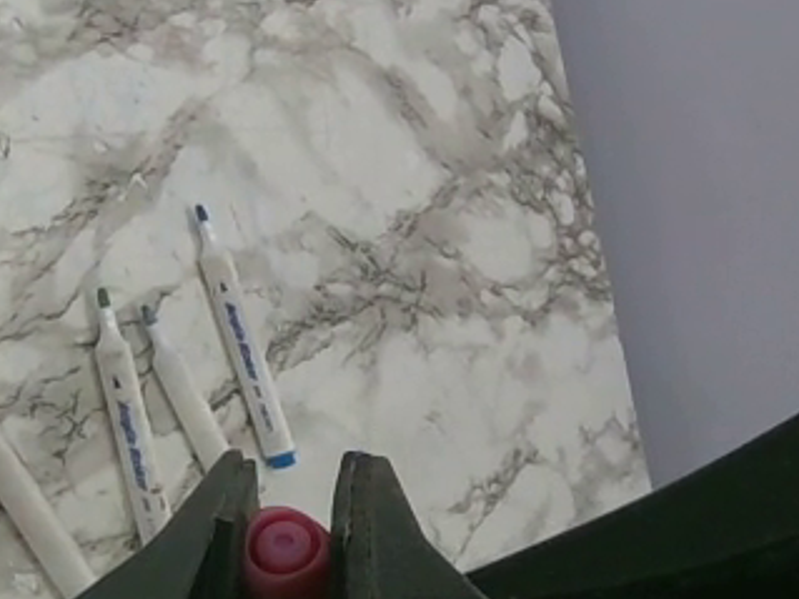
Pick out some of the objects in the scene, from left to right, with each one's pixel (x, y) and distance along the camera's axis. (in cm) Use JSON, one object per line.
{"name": "white marker", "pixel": [131, 429], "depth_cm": 34.6}
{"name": "white marker", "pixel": [191, 409], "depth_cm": 37.0}
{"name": "white marker", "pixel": [274, 437], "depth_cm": 40.2}

